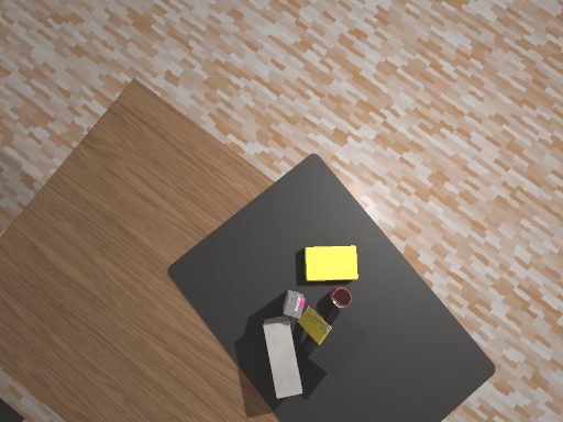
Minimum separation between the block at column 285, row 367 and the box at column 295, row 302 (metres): 0.013 m
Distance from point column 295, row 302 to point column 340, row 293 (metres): 0.129 m
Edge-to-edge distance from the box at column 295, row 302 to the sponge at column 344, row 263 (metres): 0.031 m
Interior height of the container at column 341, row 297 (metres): 0.032 m
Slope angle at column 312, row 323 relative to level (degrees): 58 degrees
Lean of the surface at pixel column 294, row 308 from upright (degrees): 90 degrees
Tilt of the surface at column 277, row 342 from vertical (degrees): 90 degrees
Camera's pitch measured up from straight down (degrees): 6 degrees
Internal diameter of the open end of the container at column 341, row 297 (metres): 0.036 m
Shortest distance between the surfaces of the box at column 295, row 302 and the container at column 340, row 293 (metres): 0.059 m
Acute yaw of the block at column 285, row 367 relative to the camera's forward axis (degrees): 11 degrees
